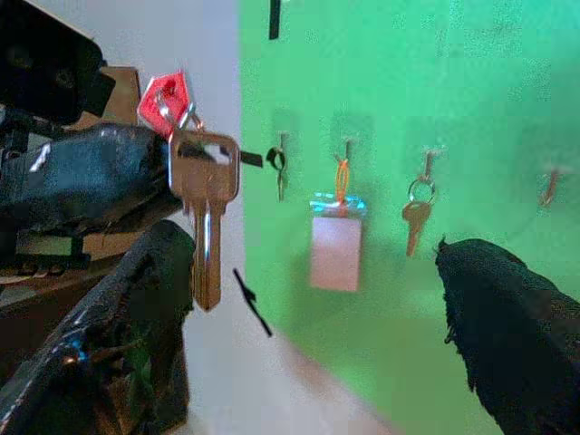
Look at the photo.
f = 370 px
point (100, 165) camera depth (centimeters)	9.8
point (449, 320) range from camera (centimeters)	9.3
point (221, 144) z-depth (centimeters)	10.8
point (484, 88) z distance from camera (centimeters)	23.6
